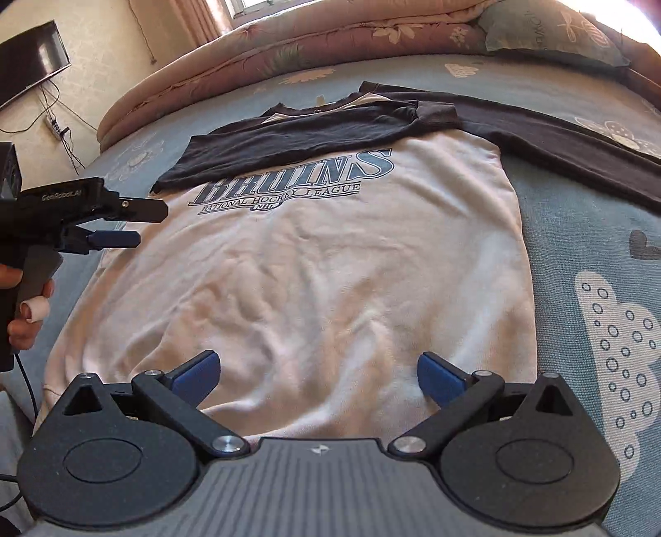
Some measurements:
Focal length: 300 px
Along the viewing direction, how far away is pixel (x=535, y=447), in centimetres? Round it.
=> 5 centimetres.
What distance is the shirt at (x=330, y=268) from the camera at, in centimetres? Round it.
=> 20 centimetres.
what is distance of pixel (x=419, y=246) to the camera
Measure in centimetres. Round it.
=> 19 centimetres.
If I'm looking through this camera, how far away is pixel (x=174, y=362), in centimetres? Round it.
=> 18 centimetres.
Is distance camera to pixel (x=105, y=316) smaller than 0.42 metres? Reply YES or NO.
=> YES.
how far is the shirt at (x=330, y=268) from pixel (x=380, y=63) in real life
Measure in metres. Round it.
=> 0.71 metres.
